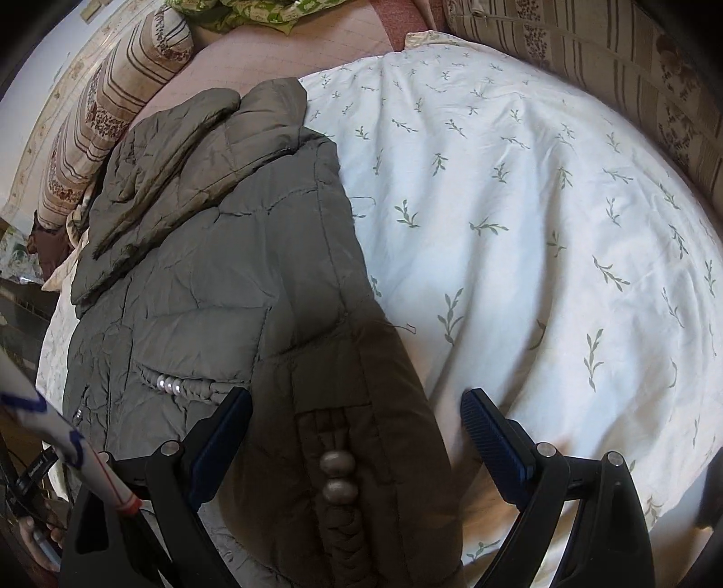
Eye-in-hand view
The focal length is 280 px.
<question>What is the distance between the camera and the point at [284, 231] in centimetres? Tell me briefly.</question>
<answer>Approximately 13.8 cm.</answer>
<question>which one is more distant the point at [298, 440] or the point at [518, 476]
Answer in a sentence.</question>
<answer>It's the point at [298, 440].</answer>
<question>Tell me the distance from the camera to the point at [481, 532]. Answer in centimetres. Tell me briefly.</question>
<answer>Around 7.9 cm.</answer>
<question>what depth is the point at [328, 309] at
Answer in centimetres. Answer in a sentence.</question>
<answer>I'd estimate 10.2 cm.</answer>
